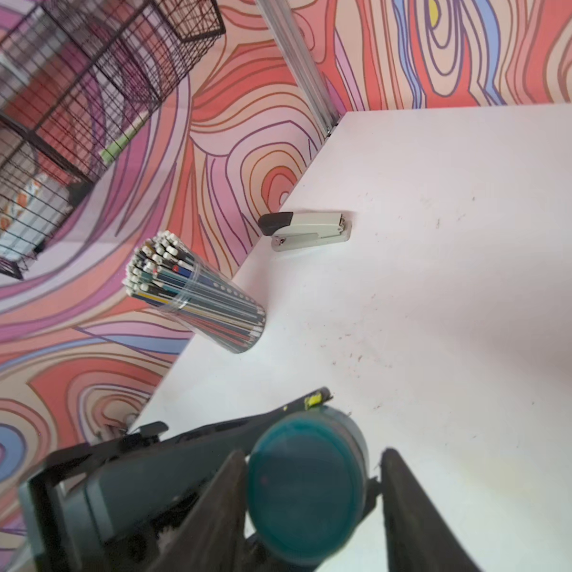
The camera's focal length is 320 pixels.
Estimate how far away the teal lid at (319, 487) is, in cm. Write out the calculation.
Physical size ~ 3.1 cm
Edge pixels: (248, 487), (364, 487)
Size in pixels = 364 - 248 = 116 px
Depth = focal length * physical size / size in pixels = 320 * 3.1 / 116 = 8.6 cm
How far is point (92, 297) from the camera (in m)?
0.517
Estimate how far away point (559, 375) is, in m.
0.287
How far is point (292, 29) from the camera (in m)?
0.583
